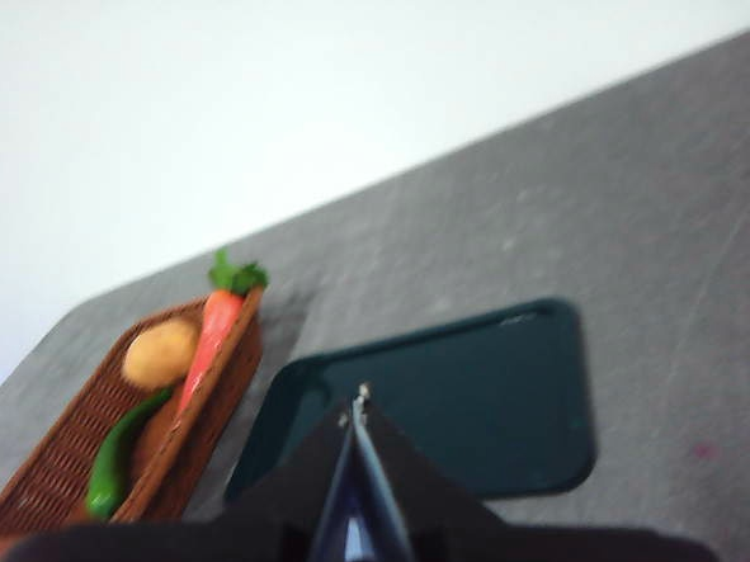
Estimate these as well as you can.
Gripper-to-pepper seen at (117,461) alignment offset, please.
20.3 centimetres to the left, then 23.3 centimetres down.
What left-right shift would put the TCP in line with the dark tray seen at (496,395)?
9.4 centimetres to the right.
After a 10 centimetres push forward along its pointing axis, is the end effector still shy of the pepper seen at (117,461)? Reply YES or NO.
YES.
Along the approach vector, what's the offset from the TCP to the dark tray seen at (496,395)?
22.7 centimetres.
